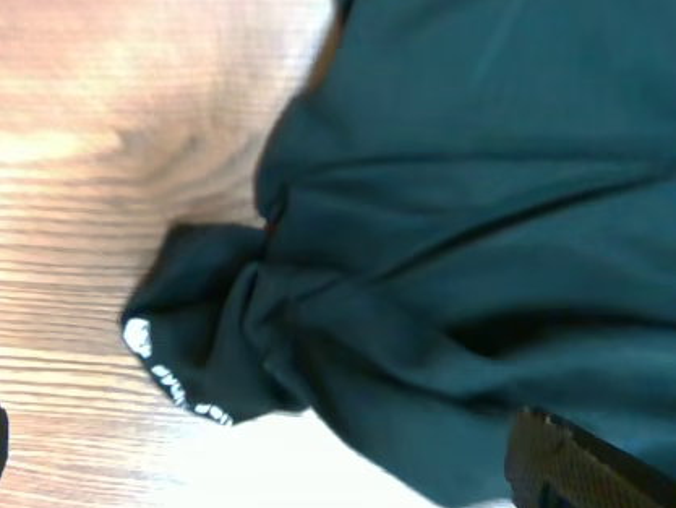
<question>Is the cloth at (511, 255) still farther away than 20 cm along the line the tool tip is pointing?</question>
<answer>no</answer>
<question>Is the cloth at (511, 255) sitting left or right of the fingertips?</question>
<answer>right</answer>
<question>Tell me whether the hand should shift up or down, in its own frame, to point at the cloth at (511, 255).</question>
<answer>down</answer>
